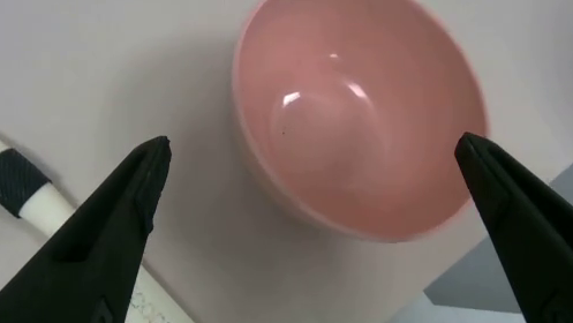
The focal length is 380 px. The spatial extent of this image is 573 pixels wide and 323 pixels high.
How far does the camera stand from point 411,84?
0.770ft

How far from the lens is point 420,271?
221 millimetres

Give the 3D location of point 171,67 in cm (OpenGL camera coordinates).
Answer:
(-6.6, 5.4, -21.8)

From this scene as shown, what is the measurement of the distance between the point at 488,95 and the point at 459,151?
205 millimetres

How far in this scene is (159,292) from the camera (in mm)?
168

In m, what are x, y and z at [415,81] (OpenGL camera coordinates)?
(0.079, 0.049, -0.232)

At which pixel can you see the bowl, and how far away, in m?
[360, 120], 0.247 m

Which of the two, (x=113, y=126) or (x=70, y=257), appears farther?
(x=113, y=126)

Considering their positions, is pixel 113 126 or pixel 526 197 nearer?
pixel 526 197

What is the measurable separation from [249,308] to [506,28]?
320 millimetres

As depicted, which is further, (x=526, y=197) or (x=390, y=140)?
(x=390, y=140)

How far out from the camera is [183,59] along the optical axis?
0.223m

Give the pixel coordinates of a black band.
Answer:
[7,183]

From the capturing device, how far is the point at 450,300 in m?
0.937

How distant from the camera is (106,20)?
21.7 cm

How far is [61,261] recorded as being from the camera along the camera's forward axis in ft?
0.252

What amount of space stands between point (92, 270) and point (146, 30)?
0.182 metres

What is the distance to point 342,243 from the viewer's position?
21.2cm

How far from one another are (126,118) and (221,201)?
2.64 inches
